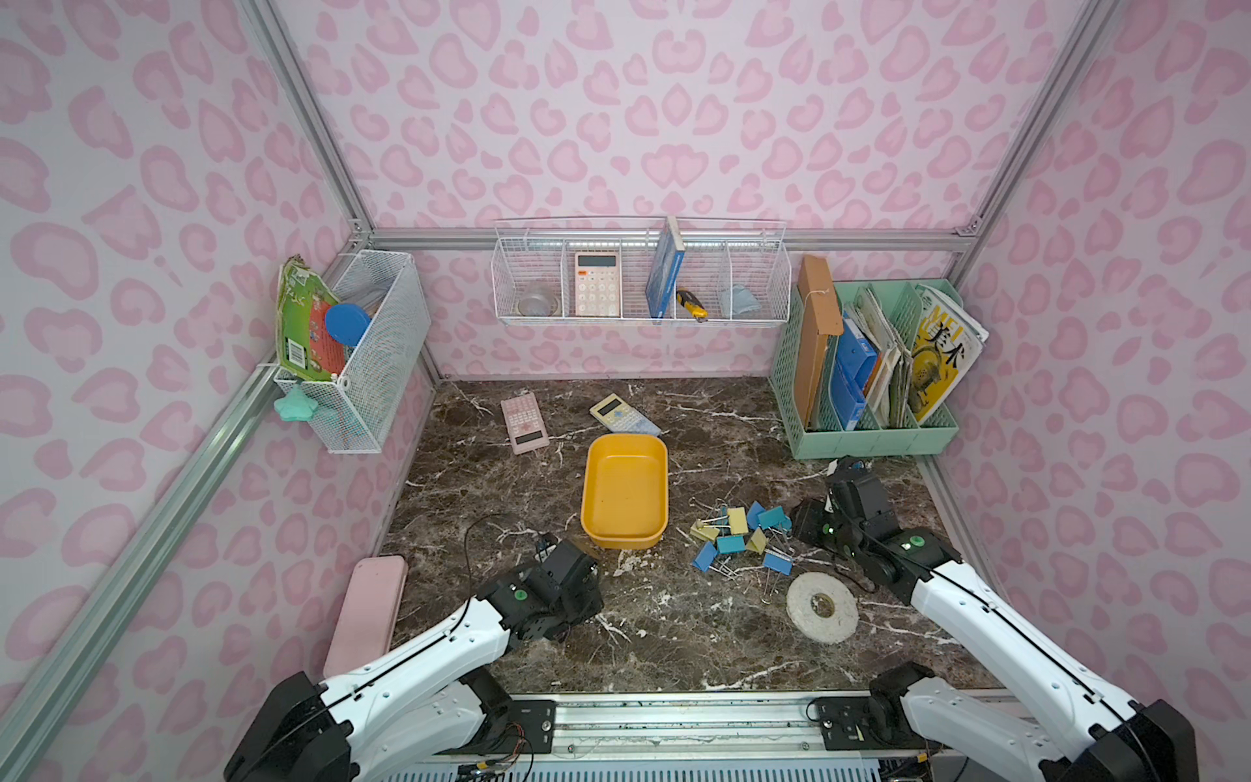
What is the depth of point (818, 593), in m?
0.875
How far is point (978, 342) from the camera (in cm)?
92.4
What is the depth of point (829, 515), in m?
0.727
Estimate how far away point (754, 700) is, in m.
0.785
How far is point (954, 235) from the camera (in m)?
0.965
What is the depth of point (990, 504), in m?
0.977
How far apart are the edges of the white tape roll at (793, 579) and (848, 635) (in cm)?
12.0
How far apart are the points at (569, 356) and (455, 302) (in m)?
0.289
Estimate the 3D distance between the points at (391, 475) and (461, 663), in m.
0.695
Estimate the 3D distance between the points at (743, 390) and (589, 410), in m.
0.380
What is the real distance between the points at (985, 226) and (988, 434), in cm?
40.4
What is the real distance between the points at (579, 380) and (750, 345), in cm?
43.5
